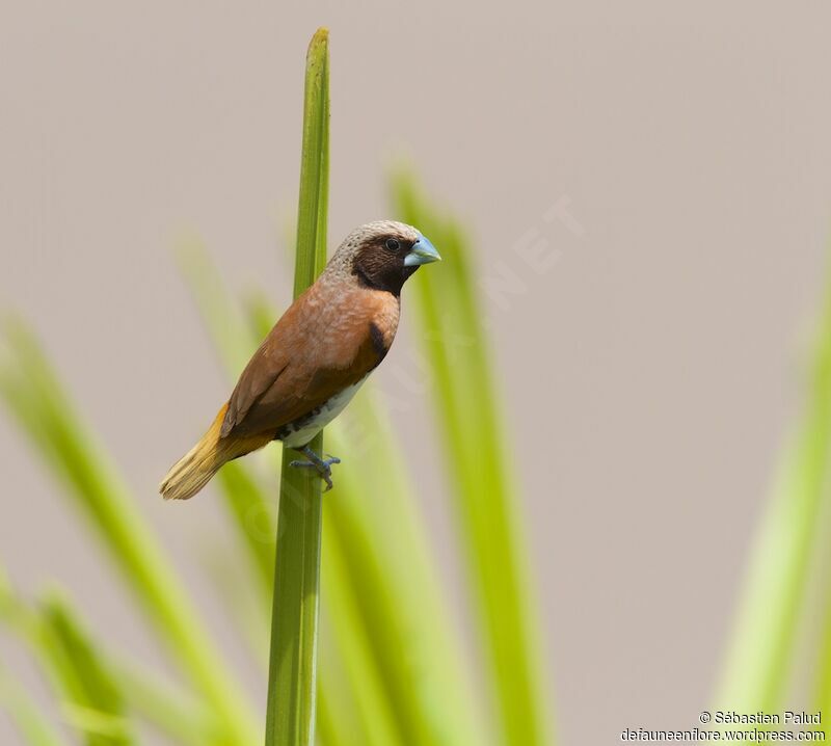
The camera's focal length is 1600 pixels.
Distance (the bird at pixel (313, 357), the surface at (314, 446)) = 4 cm.
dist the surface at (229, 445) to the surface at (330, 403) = 3 cm.
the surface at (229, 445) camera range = 47 cm.
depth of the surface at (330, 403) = 46 cm.
